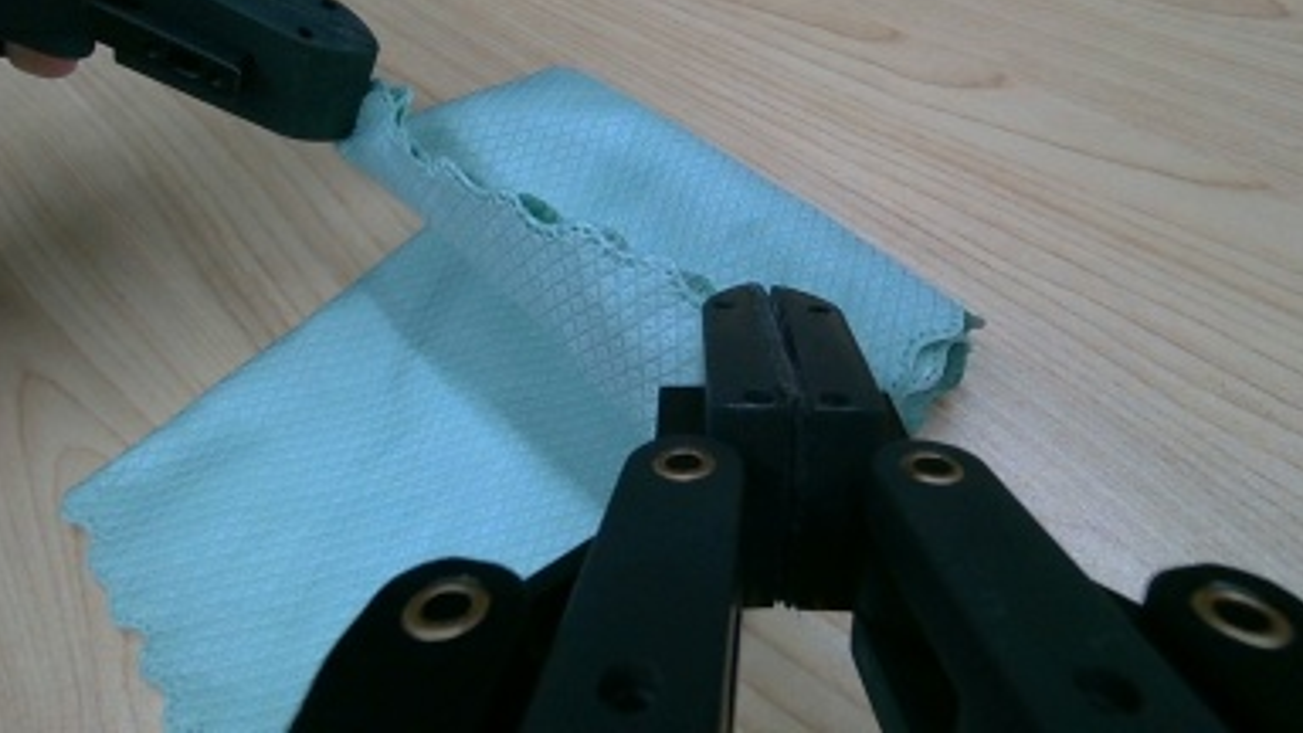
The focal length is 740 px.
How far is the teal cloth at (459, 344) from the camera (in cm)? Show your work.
Actual span ≈ 16.5 cm
Edge pixels: (85, 526), (774, 191)
Span in pixels = sqrt((774 - 85)^2 + (526 - 191)^2) = 766 px
Depth = focal length * actual span / span in pixels = 740 * 16.5 / 766 = 15.9 cm
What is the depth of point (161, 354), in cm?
18.4
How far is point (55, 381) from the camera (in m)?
0.18
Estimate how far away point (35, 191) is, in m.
0.23
